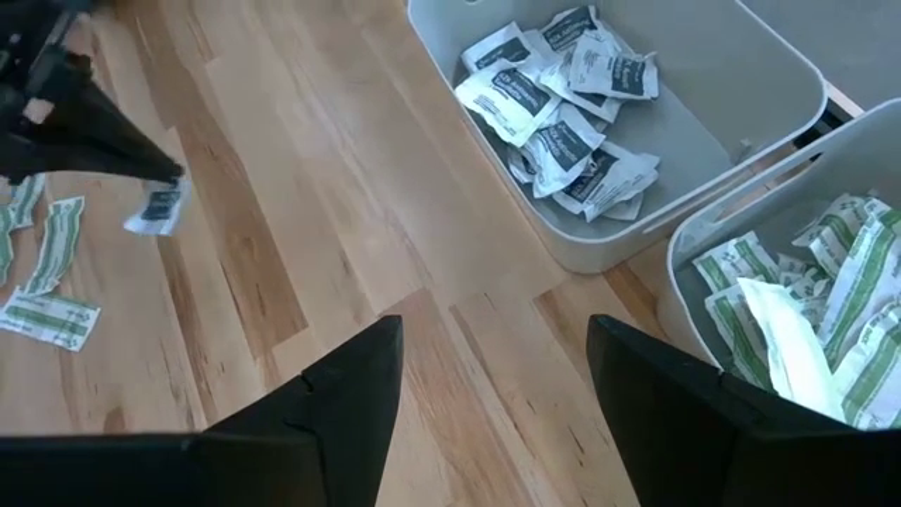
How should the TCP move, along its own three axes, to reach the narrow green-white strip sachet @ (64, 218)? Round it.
Left: 14 inches / down: 2 inches / forward: 11 inches.
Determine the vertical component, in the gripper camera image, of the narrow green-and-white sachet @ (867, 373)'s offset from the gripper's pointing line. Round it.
Down: 2 inches.
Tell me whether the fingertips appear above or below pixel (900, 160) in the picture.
Below.
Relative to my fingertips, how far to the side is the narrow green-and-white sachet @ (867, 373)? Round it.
Right: 6 inches.
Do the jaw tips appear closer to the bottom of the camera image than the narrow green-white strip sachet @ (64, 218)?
Yes.
